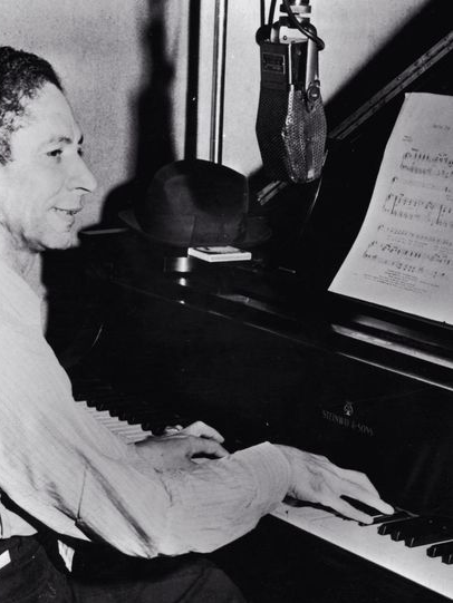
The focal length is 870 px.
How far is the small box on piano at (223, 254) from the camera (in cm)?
205.7
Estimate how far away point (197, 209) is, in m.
2.11
